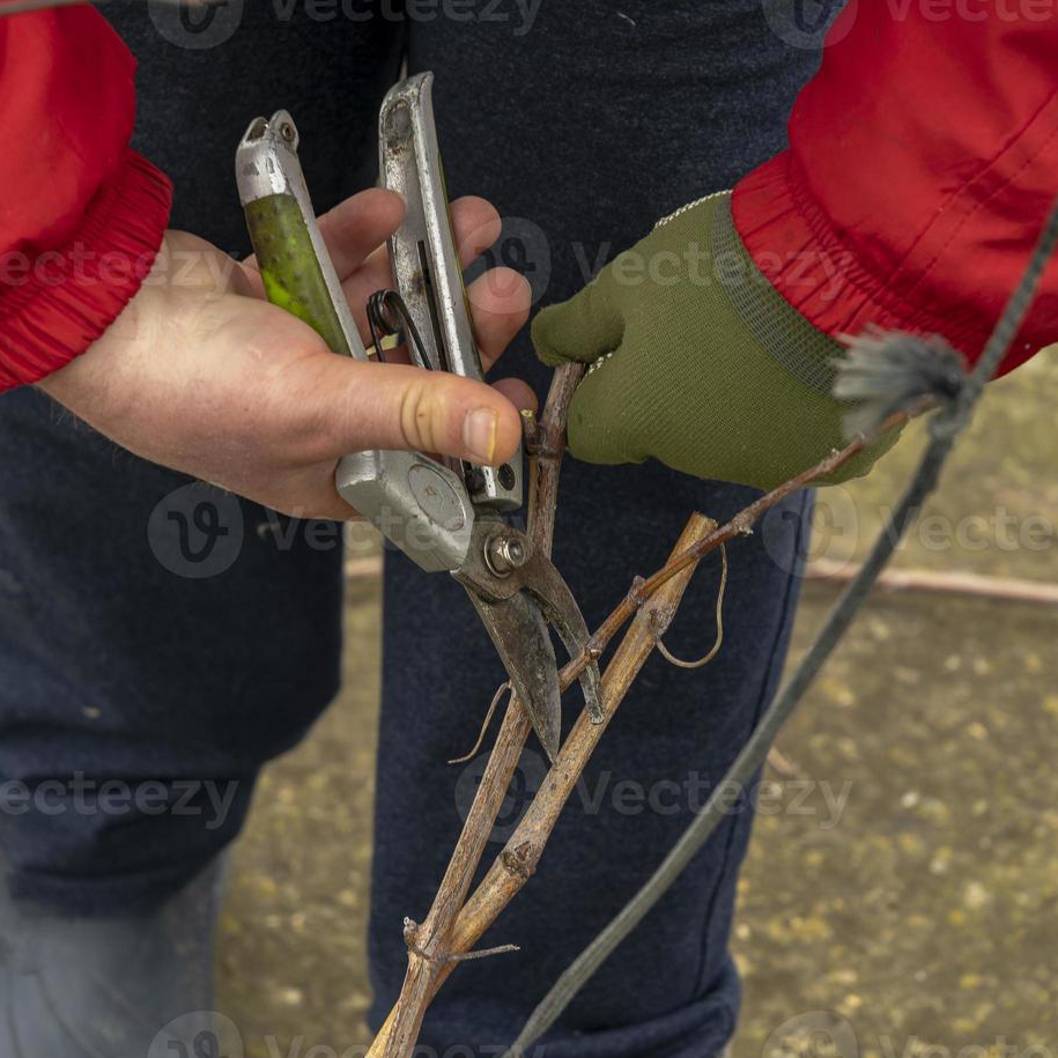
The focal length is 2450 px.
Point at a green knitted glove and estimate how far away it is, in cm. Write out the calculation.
Position in the image: (698, 361)
Endpoints: (583, 289), (868, 470)
Apparent span = √((868 - 583)² + (470 - 289)²) = 338 px
True span ≈ 10.3 cm
Distance = focal length × true span / apparent span = 2450 × 10.3 / 338 = 74.7 cm
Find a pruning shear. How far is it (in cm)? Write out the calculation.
Position in the image: (438, 342)
Endpoints: (286, 112), (556, 749)
Apparent span = √((556 - 286)² + (749 - 112)²) = 692 px
True span ≈ 21.5 cm
Distance = focal length × true span / apparent span = 2450 × 21.5 / 692 = 76.1 cm
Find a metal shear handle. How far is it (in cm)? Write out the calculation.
Position in the image: (435, 263)
Endpoints: (394, 89), (496, 510)
Apparent span = √((496 - 394)² + (510 - 89)²) = 433 px
True span ≈ 14.0 cm
Distance = focal length × true span / apparent span = 2450 × 14.0 / 433 = 79.2 cm
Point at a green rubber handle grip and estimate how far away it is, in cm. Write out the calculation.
Position in the image: (294, 267)
Endpoints: (260, 198), (339, 354)
Apparent span = √((339 - 260)² + (354 - 198)²) = 175 px
True span ≈ 5.4 cm
Distance = focal length × true span / apparent span = 2450 × 5.4 / 175 = 75.6 cm
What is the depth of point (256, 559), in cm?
100.2
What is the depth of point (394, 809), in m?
0.946
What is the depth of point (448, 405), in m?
0.701
